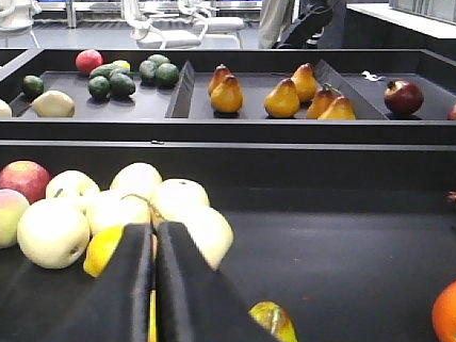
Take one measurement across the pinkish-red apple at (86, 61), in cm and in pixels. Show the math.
Real size ≈ 8.3 cm
Endpoints: (77, 68), (99, 52)
Size in the image = √((99 - 77)² + (68 - 52)²) = 27 px
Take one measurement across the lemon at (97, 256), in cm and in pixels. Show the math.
Real size ≈ 5.6 cm
Endpoints: (89, 273), (111, 227)
Size in the image = √((111 - 89)² + (273 - 227)²) = 51 px
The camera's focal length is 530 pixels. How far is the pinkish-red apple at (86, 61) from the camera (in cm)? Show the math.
Depth = focal length × real size / size in the image = 530 × 8.3 / 27 = 162.9 cm
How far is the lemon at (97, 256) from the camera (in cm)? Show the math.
Depth = focal length × real size / size in the image = 530 × 5.6 / 51 = 58.2 cm
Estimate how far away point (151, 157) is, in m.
0.852
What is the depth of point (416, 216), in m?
0.759
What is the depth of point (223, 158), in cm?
84.6
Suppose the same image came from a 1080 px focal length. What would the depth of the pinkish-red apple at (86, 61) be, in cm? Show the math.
Depth = focal length × real size / size in the image = 1080 × 8.3 / 27 = 332.0 cm
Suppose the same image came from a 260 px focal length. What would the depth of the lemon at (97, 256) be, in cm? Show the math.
Depth = focal length × real size / size in the image = 260 × 5.6 / 51 = 28.5 cm
